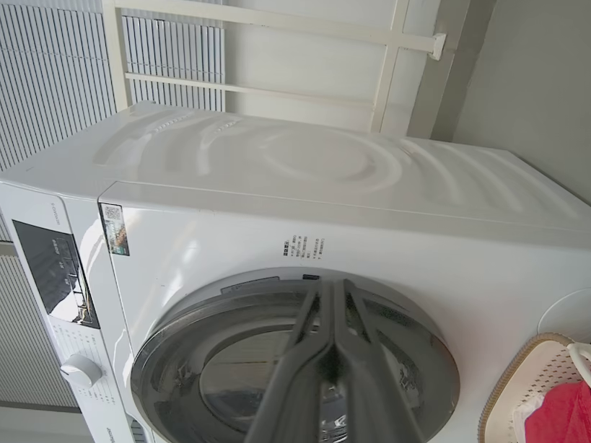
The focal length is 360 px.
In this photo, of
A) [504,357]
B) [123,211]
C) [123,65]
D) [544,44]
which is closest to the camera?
[123,211]

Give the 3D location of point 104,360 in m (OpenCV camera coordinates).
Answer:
(-0.290, 0.210, 0.531)

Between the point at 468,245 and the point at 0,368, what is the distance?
2595 mm

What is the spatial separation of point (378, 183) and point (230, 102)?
97.1 centimetres

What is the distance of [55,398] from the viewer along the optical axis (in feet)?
6.786

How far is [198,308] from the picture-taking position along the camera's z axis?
422mm

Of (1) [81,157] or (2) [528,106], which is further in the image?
(2) [528,106]

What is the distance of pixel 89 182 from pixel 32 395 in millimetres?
2362

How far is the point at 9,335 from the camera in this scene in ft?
6.215

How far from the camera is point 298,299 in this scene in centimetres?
39.9

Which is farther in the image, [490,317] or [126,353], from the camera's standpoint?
[126,353]

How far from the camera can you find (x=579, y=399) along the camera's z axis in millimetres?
392

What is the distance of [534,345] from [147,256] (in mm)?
534

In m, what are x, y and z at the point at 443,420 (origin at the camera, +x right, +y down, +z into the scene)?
(0.231, 0.313, 0.511)

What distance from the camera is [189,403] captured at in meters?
0.541

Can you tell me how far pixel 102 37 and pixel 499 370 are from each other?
153.1 centimetres

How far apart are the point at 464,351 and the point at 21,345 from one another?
2.306 m

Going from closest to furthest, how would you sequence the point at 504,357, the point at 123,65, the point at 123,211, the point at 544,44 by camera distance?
the point at 123,211, the point at 504,357, the point at 544,44, the point at 123,65

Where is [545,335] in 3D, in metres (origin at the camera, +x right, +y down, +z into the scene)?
(0.335, 0.152, 0.437)

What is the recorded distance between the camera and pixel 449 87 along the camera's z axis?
1.084 m

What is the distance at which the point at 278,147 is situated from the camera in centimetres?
65.2

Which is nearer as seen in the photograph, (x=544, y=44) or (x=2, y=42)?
(x=544, y=44)

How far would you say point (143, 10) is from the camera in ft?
4.050
